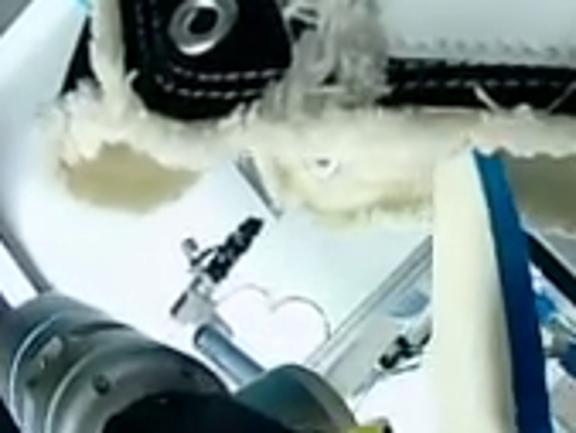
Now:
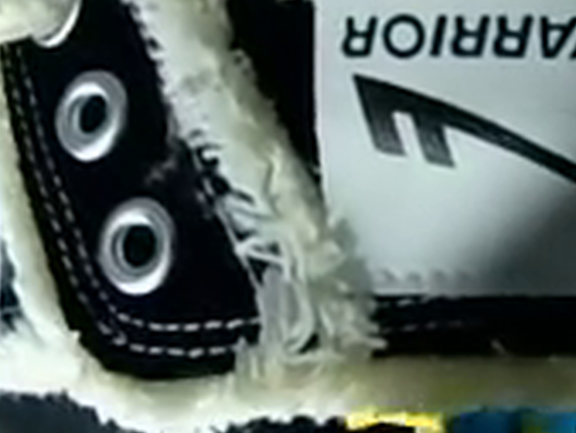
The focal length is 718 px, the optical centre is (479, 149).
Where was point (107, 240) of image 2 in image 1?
[178, 16]
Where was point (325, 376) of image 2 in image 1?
[337, 108]
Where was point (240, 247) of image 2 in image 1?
[286, 12]
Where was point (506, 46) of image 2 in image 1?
out of view
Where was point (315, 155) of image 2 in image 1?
out of view
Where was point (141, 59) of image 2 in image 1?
out of view
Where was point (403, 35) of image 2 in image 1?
out of view
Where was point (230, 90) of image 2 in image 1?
out of view
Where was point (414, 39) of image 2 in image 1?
out of view
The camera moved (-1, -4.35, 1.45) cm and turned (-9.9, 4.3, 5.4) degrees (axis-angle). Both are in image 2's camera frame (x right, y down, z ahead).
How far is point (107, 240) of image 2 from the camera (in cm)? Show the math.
In image 1: (178, 16)
Lens distortion: too large to triangulate
Depth by eye ≈ 7.9 cm
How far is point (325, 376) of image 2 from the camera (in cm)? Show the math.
In image 1: (337, 108)
Lens distortion: too large to triangulate
Depth by eye ≈ 7.4 cm
